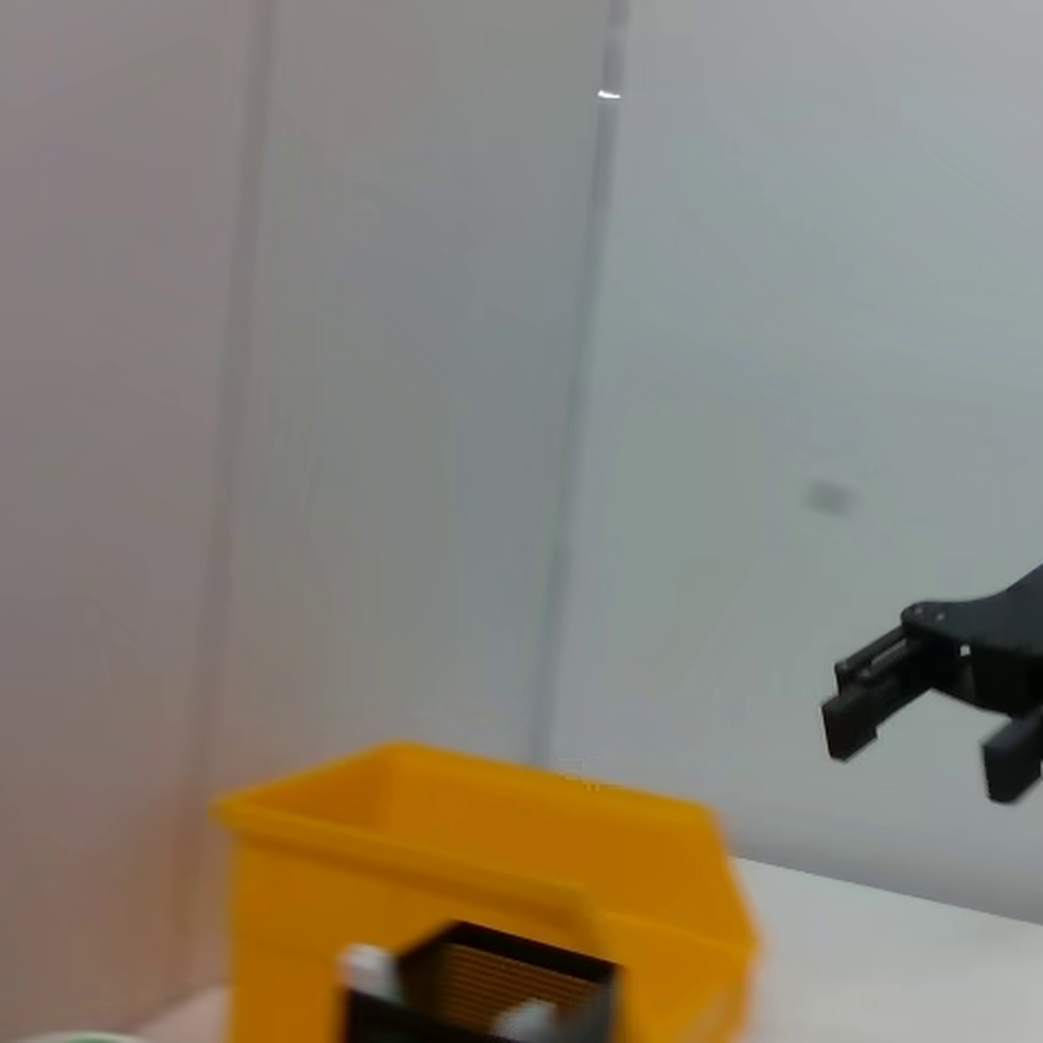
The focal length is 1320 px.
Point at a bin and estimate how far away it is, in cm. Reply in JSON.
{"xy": [494, 868], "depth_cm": 52.4}
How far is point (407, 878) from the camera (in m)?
0.541
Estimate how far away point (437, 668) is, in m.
0.846
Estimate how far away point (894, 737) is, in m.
0.934
